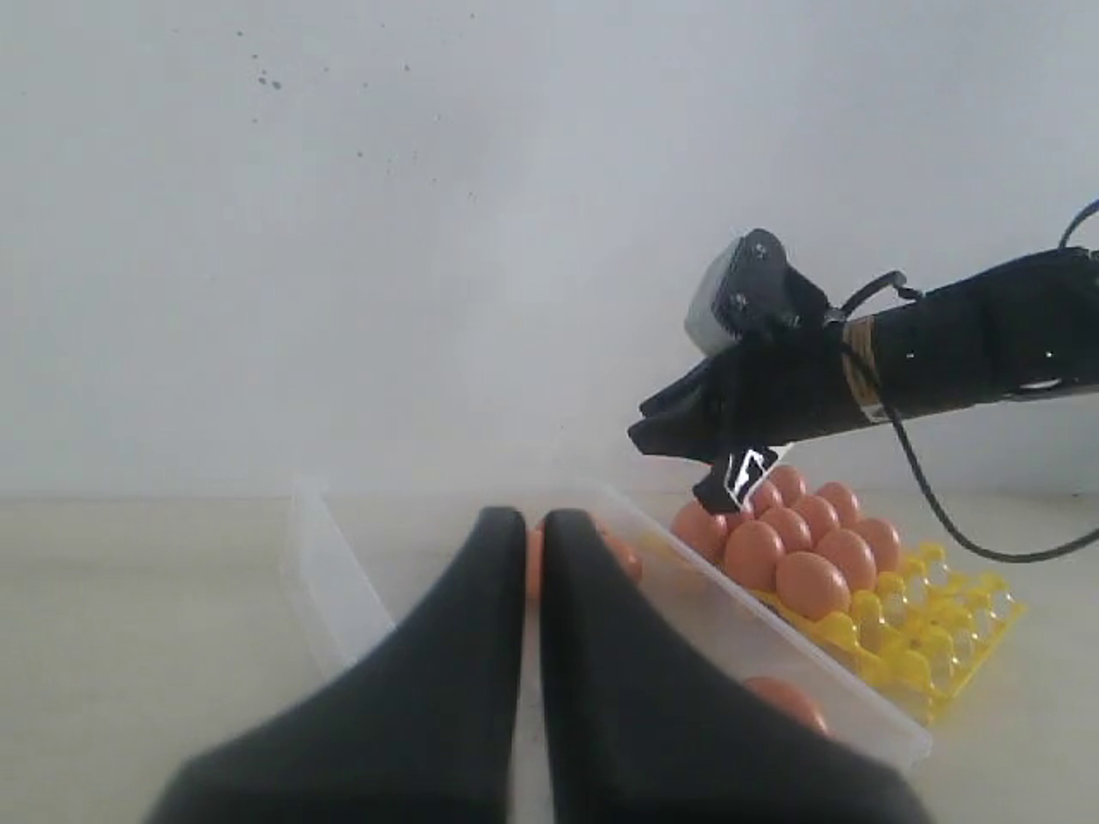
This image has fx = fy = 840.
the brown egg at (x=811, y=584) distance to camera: 59.4 cm
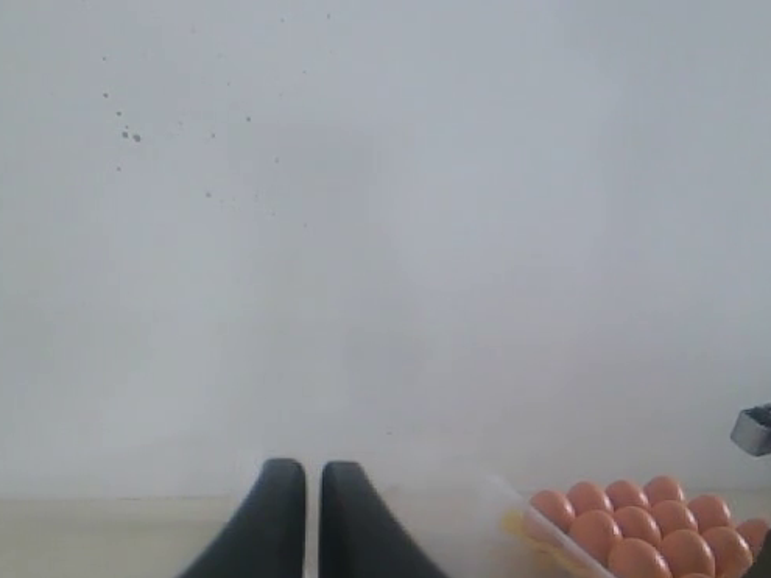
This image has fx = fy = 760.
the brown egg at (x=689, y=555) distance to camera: 51.9 cm
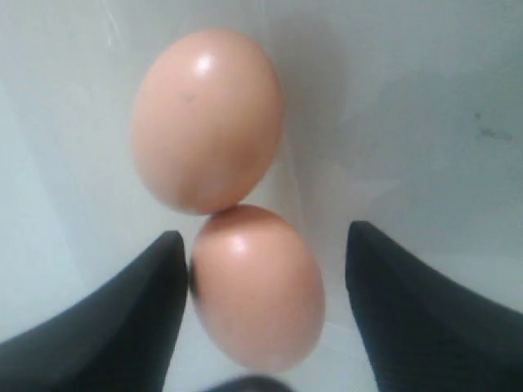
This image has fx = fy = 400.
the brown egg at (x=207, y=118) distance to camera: 9.7 cm
